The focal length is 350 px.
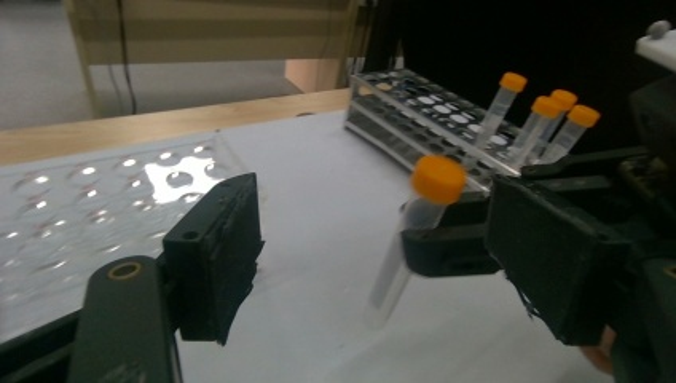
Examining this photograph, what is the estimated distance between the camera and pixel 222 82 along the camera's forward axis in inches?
84.86

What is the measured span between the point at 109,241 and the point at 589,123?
367 millimetres

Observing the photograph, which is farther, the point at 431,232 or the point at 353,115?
the point at 353,115

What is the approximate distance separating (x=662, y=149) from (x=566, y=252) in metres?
0.109

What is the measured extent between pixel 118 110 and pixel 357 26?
4.000 feet

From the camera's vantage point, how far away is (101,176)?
0.684 ft

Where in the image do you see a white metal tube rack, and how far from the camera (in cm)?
(415, 107), 38.0 cm

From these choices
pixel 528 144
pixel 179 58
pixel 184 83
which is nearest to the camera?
pixel 528 144

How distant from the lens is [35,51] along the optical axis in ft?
6.572

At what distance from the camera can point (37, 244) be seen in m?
0.164

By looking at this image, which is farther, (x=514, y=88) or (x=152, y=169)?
(x=514, y=88)

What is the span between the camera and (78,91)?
68.47 inches

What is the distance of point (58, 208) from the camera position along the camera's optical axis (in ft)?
0.604

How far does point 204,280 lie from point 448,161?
0.111 metres

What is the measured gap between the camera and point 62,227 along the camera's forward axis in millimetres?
174

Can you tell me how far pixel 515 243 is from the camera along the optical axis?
0.088 m

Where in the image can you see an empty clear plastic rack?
(86, 190)

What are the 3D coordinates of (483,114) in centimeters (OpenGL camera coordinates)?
(16.8, 8.9, -39.8)

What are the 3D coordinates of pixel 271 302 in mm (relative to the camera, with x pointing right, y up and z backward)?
(-46, -78, -243)
